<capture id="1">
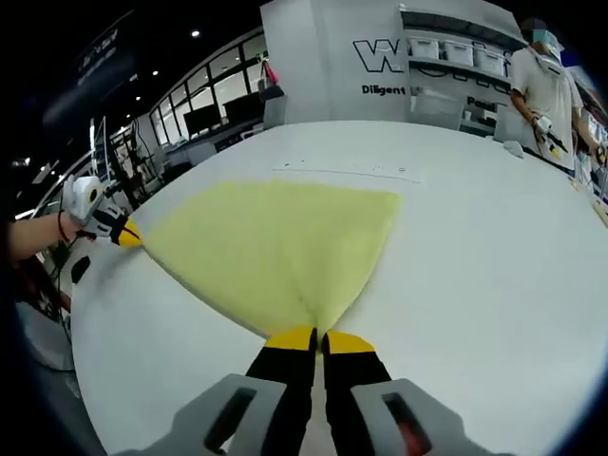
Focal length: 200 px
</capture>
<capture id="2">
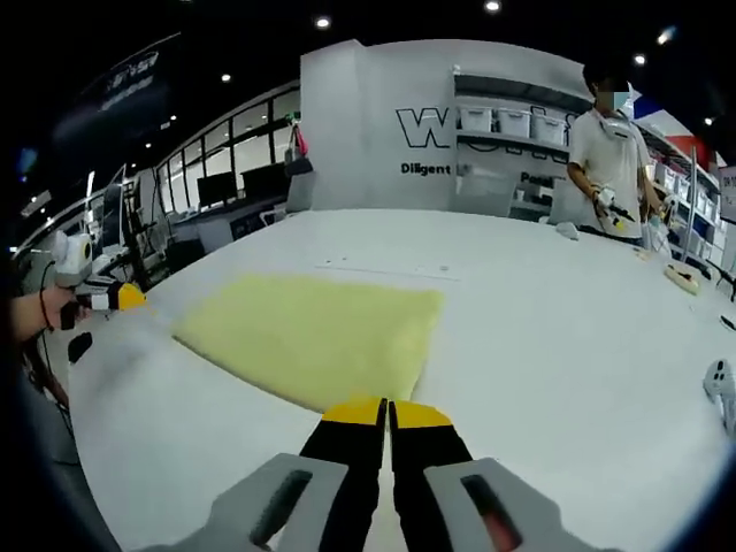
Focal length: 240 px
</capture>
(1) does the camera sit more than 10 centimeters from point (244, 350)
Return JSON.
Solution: {"result": true}
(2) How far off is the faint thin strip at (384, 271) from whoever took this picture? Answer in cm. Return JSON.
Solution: {"result_cm": 42}
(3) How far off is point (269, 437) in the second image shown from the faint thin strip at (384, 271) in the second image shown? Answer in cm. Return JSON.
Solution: {"result_cm": 32}
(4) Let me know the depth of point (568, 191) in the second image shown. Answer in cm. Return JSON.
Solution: {"result_cm": 138}
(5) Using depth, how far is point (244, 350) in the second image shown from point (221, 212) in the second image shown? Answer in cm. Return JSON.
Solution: {"result_cm": 230}
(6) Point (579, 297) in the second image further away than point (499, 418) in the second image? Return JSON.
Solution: {"result": true}
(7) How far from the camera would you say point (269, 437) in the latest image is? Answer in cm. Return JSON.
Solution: {"result_cm": 15}
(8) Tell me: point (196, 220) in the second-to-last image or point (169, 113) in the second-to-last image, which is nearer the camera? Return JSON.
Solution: {"result": "point (196, 220) in the second-to-last image"}
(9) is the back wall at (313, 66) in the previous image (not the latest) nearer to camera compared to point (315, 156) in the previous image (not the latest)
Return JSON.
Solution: {"result": false}
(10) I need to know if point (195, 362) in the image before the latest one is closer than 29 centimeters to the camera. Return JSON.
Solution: {"result": true}
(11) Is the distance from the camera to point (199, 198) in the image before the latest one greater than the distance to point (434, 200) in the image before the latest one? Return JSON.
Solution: {"result": true}
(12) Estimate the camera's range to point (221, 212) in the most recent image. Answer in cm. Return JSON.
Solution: {"result_cm": 189}
